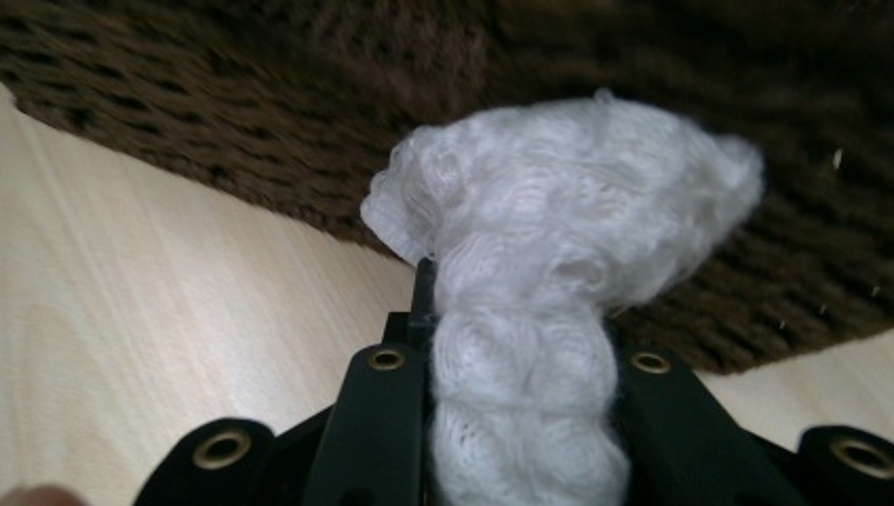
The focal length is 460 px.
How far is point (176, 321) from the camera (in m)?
0.137
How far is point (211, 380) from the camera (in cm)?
13.0
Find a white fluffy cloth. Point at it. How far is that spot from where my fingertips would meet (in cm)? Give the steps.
Where the fingertips would meet: pixel (482, 279), depth: about 11.2 cm
White fluffy cloth: pixel (570, 201), depth: about 6.4 cm
Ahead = object depth - fingertip depth = 6.4 - 11.2 = -4.8 cm
Right of the fingertips: about 0.9 cm
Down from the fingertips: about -1.4 cm
Distance = sqrt(ahead^2 + right^2 + down^2) = sqrt((-4.8)^2 + 0.9^2 + (-1.4)^2) = 5.1 cm
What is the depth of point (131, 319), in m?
0.137
